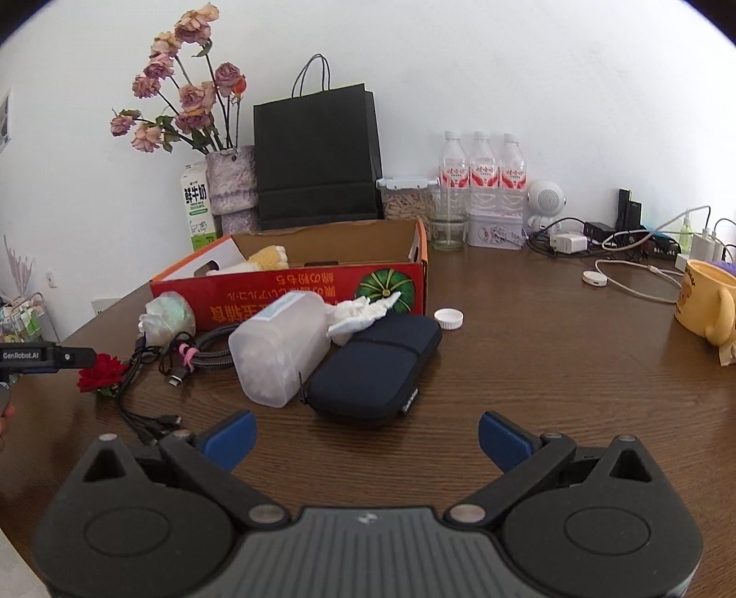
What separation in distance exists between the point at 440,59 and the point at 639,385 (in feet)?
2.336

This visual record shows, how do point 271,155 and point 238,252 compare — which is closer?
point 238,252

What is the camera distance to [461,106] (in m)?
0.596

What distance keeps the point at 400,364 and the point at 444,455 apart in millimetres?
73

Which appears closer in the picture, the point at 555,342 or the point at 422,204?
the point at 555,342

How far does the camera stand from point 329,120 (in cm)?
57.0

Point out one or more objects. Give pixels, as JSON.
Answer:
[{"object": "clear plastic bottle", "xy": [275, 349]}]

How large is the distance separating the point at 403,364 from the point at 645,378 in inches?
9.05

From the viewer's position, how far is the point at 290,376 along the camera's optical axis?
245 mm

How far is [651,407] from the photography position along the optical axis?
20.5 centimetres

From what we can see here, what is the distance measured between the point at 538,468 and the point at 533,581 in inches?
1.41

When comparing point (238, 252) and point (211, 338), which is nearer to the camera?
point (211, 338)

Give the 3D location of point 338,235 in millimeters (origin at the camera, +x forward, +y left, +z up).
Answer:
(534, 49, 156)

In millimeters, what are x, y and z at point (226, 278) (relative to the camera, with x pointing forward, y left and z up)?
(340, 152, 57)

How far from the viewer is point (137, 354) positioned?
324 mm

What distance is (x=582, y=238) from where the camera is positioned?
54.8cm

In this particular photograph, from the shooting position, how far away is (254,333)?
9.28 inches

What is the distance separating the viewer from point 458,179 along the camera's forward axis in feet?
2.043
